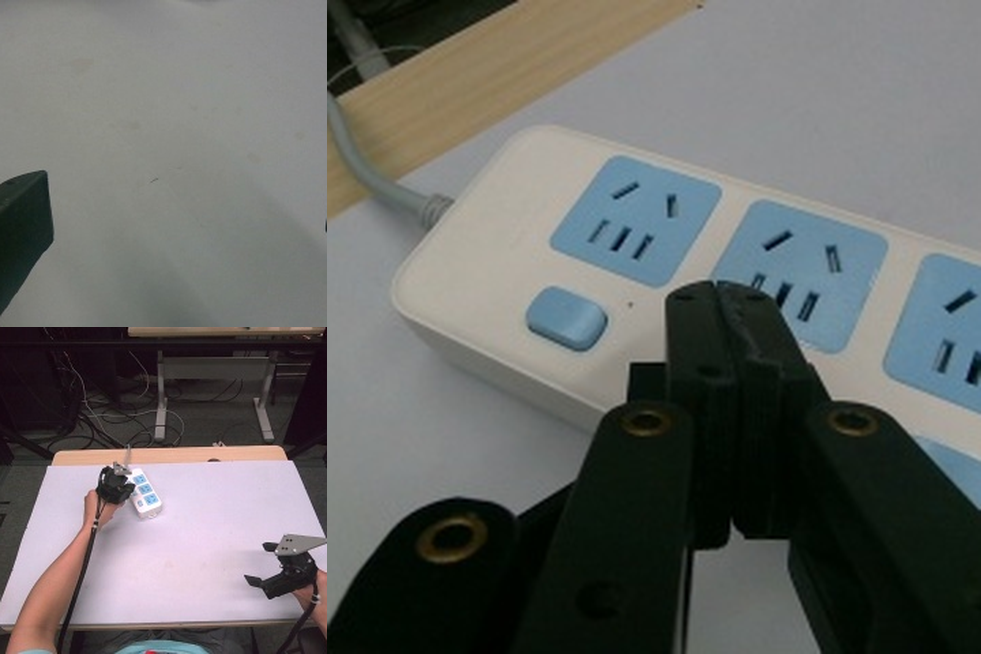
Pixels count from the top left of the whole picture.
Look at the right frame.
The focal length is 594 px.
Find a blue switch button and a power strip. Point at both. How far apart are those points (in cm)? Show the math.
Blue switch button: pixel (565, 320), depth ~ 13.3 cm
Power strip: pixel (505, 293), depth ~ 14.2 cm
Offset across the image ~ 1.7 cm
Depth offset = 14.2 - 13.3 = 0.9 cm
Straight-line distance = sqrt(offset across the image**2 + depth offset**2) = sqrt(1.7**2 + 0.9**2) = 1.9 cm
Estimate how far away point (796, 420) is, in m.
0.079
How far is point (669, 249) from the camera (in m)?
0.143
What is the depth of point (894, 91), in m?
0.205
